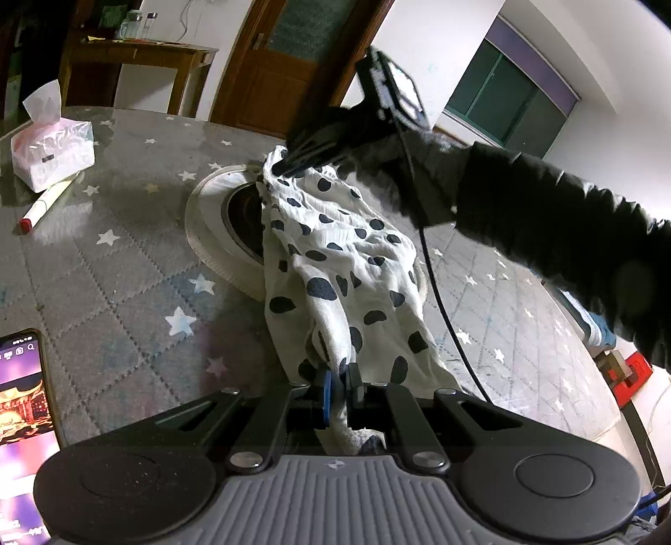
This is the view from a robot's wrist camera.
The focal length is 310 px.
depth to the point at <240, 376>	18.9 cm
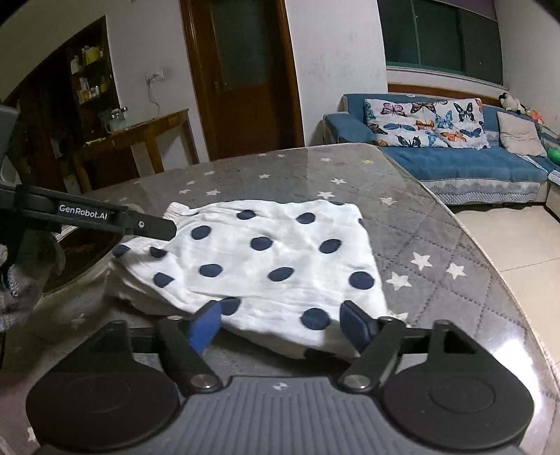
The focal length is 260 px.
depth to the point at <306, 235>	22.5 cm
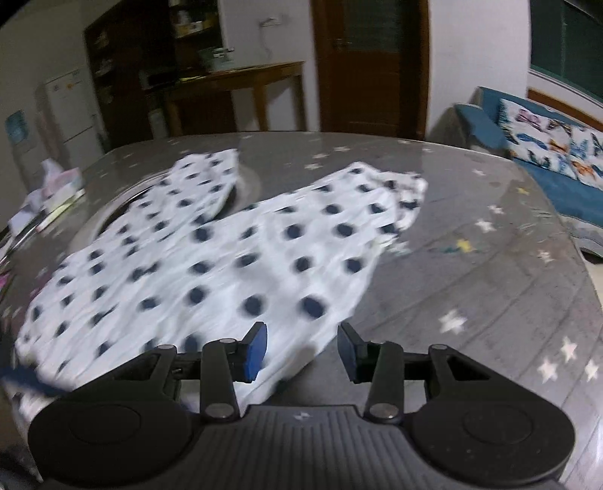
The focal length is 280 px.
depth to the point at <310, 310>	20.0 cm
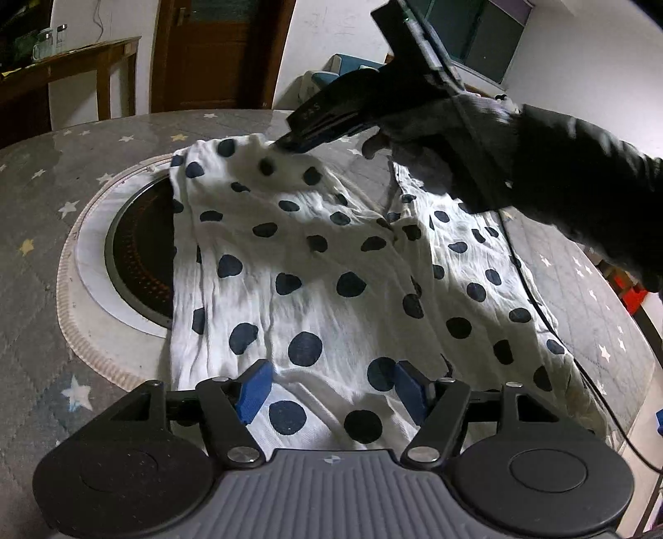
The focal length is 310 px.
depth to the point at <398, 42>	15.1 cm
